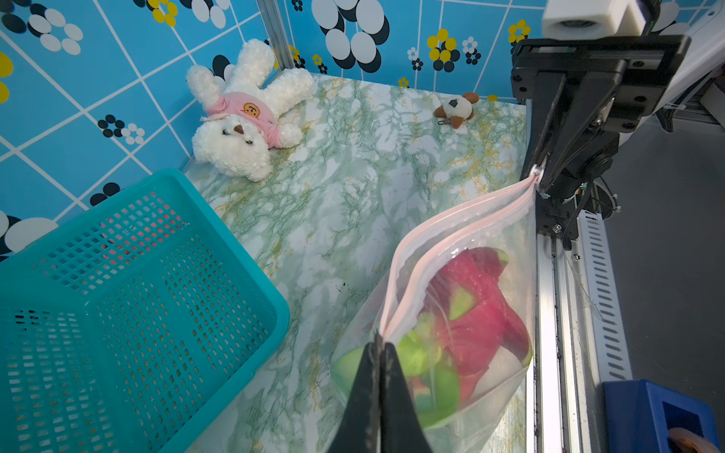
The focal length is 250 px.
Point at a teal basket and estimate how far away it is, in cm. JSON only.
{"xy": [144, 316], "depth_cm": 38.9}
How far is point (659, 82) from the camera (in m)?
0.170
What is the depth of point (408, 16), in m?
0.631
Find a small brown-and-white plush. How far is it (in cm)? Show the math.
Location: (457, 109)
Edge pixels: (446, 117), (478, 94)
Size in pixels = sqrt((478 - 446)^2 + (117 - 94)^2) = 39 px
Actual size: about 9.7 cm
Distance from the camera = focal length * actual size / size in pixels = 250 * 9.7 / 39 = 62.2 cm
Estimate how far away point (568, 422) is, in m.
0.309
